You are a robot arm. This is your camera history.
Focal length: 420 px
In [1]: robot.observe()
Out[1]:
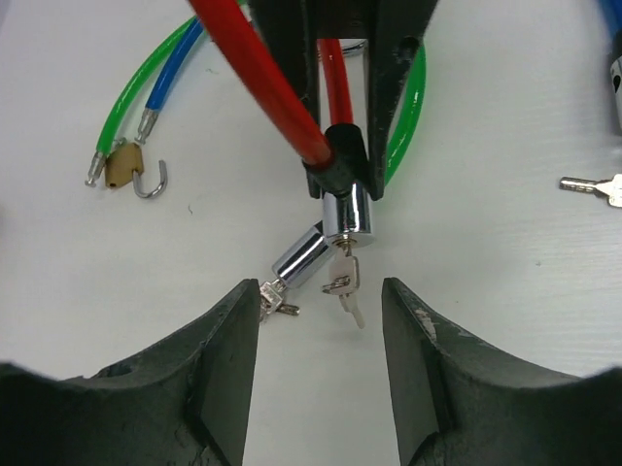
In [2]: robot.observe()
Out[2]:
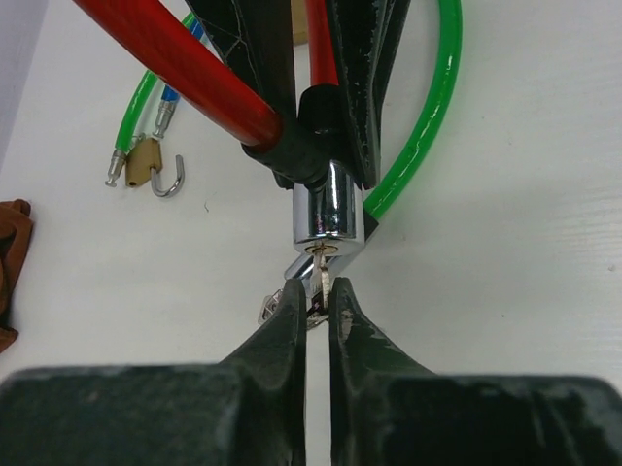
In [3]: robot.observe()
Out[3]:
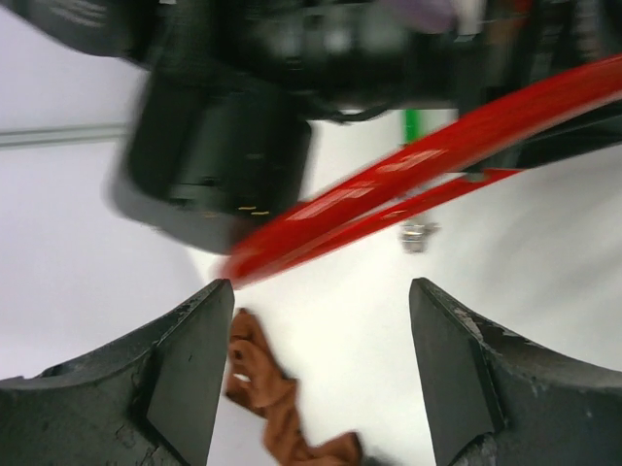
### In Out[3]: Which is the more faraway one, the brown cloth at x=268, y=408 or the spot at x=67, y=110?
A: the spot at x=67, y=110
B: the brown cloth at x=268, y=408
A

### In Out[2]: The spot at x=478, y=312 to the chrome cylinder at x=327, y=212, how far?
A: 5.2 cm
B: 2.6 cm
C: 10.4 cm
C

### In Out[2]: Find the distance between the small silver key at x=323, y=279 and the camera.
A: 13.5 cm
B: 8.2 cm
A

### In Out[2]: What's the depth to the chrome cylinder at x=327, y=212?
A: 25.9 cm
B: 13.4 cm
B

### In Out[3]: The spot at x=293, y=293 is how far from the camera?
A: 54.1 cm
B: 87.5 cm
A

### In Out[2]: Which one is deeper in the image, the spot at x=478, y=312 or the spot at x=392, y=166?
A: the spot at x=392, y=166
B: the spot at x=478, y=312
A

